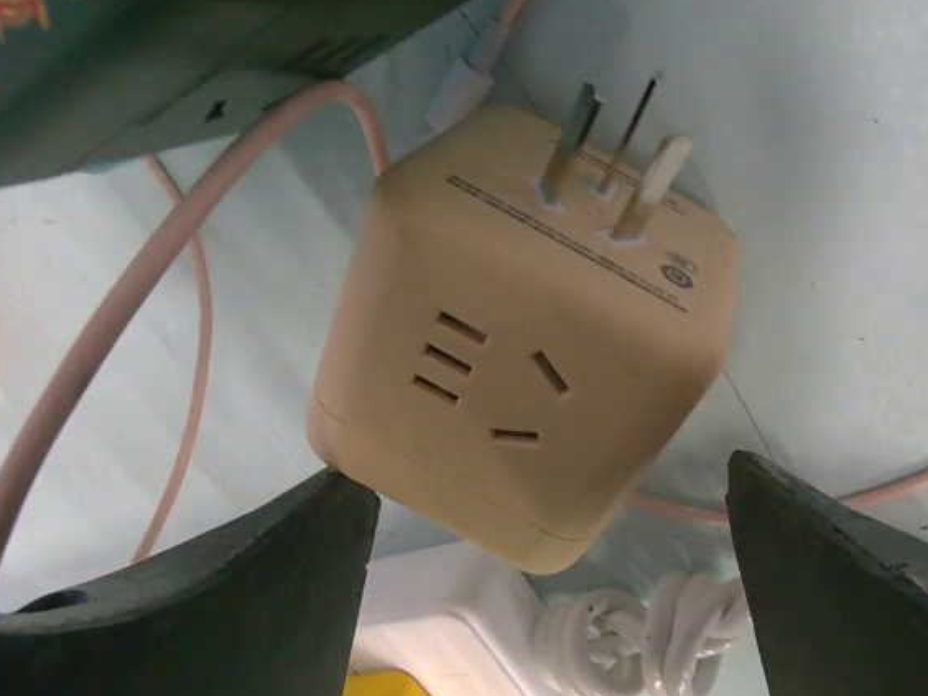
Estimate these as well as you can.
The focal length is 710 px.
Compared with the tan cube adapter, does the white power strip need the focus ring turned more toward infinity? Answer: yes
Which of the white power strip or the tan cube adapter could the wrist camera touch with a longer straight move? Answer: the white power strip
